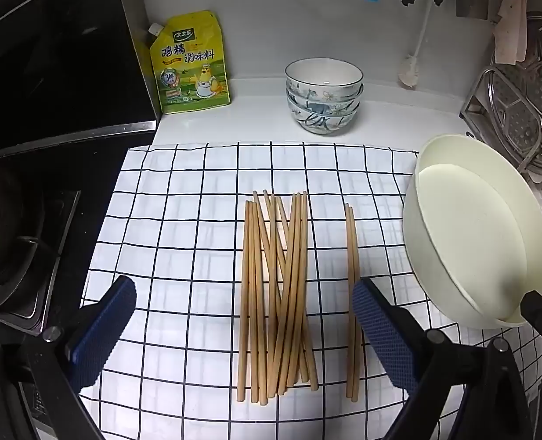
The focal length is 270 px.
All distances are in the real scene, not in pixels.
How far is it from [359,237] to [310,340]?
0.141 meters

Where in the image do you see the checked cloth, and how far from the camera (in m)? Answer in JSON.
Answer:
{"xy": [174, 241], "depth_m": 0.312}

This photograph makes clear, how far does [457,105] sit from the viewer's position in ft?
1.578

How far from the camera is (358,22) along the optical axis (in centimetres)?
35.0

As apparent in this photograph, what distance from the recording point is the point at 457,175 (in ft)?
1.185

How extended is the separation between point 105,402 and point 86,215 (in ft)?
0.857

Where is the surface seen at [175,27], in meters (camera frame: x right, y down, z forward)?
(-0.149, -0.314, 0.336)

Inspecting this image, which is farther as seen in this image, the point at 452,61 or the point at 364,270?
the point at 452,61

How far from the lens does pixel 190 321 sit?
26.7 centimetres

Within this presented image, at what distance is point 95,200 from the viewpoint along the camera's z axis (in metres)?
0.340

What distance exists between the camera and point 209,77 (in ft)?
1.325

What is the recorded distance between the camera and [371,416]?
0.218 m

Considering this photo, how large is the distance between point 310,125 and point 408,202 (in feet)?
0.610

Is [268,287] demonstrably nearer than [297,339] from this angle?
No

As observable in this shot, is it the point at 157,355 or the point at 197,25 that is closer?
the point at 157,355

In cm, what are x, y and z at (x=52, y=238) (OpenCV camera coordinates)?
(-31.8, 3.3, 29.9)

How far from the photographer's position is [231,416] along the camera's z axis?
8.55 inches

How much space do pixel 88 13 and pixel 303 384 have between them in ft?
1.751
